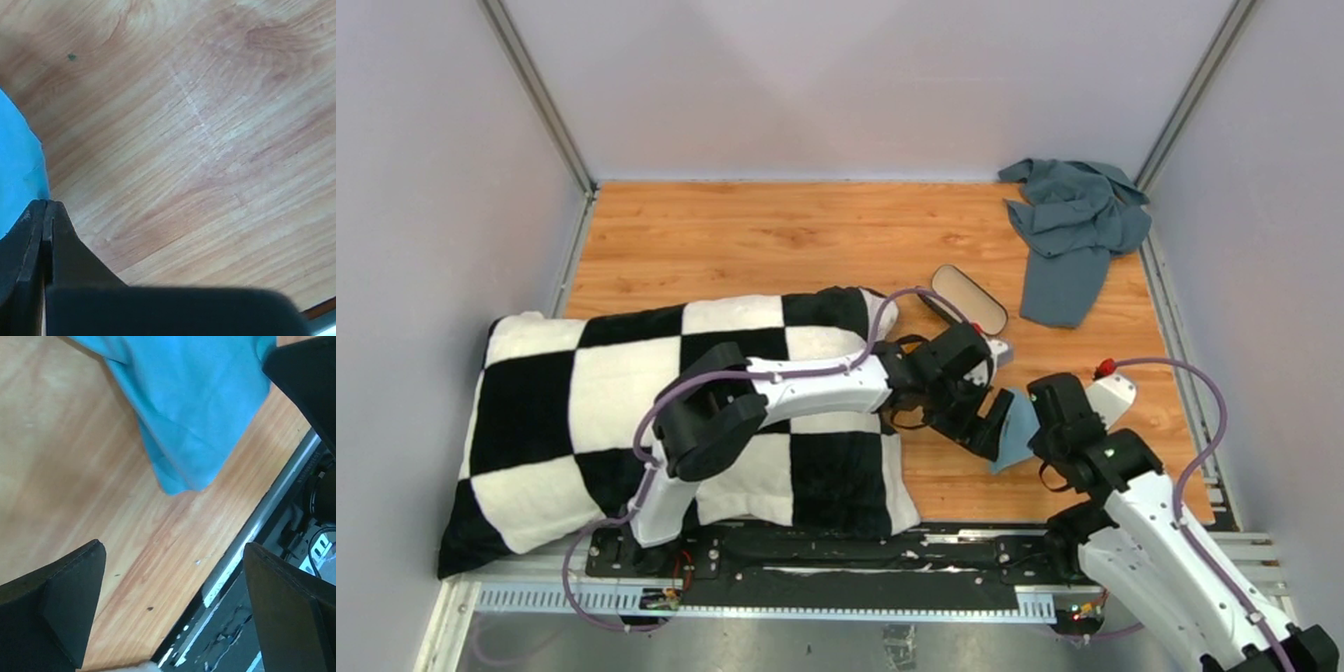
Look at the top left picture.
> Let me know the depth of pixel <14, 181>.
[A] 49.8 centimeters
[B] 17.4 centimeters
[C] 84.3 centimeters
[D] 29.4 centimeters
B
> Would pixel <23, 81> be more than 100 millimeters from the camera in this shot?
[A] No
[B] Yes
B
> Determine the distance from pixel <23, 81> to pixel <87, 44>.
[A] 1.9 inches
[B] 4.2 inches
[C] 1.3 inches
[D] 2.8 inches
C
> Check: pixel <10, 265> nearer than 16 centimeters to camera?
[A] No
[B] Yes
B
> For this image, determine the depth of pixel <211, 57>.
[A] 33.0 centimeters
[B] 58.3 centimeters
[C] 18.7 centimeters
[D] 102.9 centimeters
C
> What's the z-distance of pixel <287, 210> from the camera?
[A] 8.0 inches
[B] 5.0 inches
A
